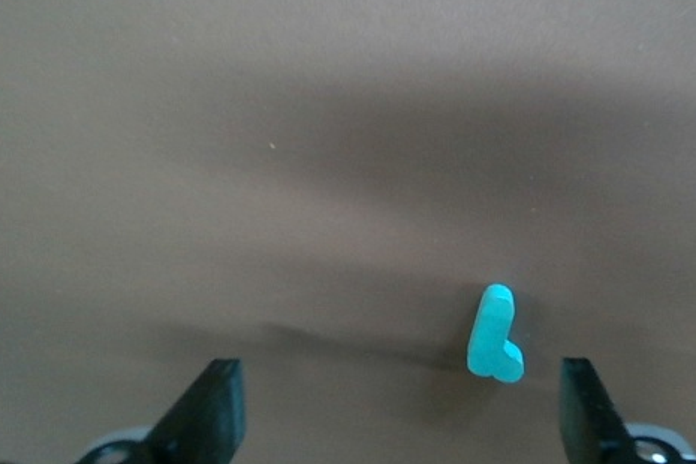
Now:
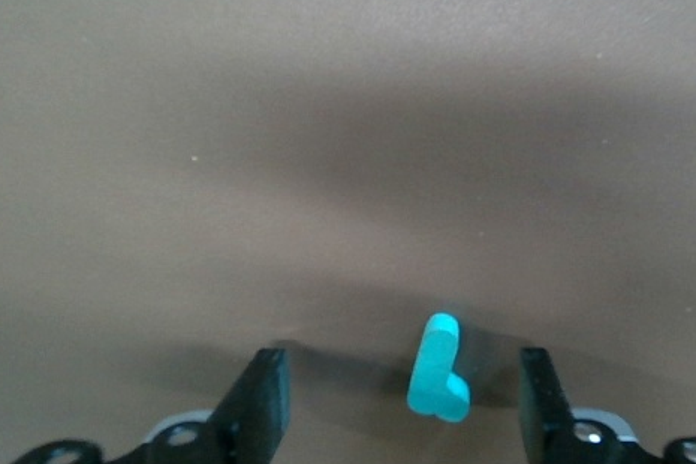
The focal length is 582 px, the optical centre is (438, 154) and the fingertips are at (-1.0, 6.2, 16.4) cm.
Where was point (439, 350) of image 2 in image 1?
[495, 318]
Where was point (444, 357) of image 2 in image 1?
[500, 324]
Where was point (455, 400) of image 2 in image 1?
[511, 363]
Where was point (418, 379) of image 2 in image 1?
[476, 343]
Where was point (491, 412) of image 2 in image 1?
[544, 375]
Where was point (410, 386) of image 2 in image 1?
[469, 350]
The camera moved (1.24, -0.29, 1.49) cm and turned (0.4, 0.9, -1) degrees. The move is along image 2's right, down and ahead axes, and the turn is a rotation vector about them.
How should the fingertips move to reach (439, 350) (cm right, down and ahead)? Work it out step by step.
Same point in image 1: (495, 318)
Lens distortion: small
Without the rotation = (495, 318) rotated by (-0.4, -0.9, 1) degrees = (483, 323)
Disparity in x = 483 - 439 = 44 px
Pixels from centre = 483 - 438 = 45 px
Depth = (focal length * move right - pixels from centre * move ahead) / disparity = (582 * 1.24 - 45 * 1.49) / 44 = (721.68 - 67.05) / 44 = 654.63 / 44 = 14.9 cm
Right of the camera = (x - centre x) * depth / focal length = (439 - 438) * 14.9 / 582 = 0.0 cm
Down from the camera = (y - centre y) * depth / focal length = (350 - 154) * 14.9 / 582 = 5.0 cm
Offset = (right, down, depth) - fingertips = (0.0, 5.0, 14.9) - (-1.0, 6.2, 16.4) = (1.0, -1.2, -1.5) cm
If I closed now, would that point be between the fingertips? maybe
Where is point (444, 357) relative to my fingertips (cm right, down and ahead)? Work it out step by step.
Same point in image 1: (500, 324)
Lens distortion: small
Without the rotation = (500, 324) rotated by (-0.4, -0.9, 1) degrees = (488, 329)
Disparity in x = 488 - 444 = 44 px
Pixels from centre = 488 - 438 = 50 px
Depth = (focal length * move right - pixels from centre * move ahead) / disparity = (582 * 1.24 - 50 * 1.49) / 44 = (721.68 - 74.5) / 44 = 647.18 / 44 = 14.7 cm
Right of the camera = (x - centre x) * depth / focal length = (444 - 438) * 14.7 / 582 = 0.2 cm
Down from the camera = (y - centre y) * depth / focal length = (357 - 154) * 14.7 / 582 = 5.1 cm
Offset = (right, down, depth) - fingertips = (0.2, 5.1, 14.7) - (-1.0, 6.2, 16.4) = (1.2, -1.1, -1.7) cm
If I closed now, would that point be between the fingertips? maybe
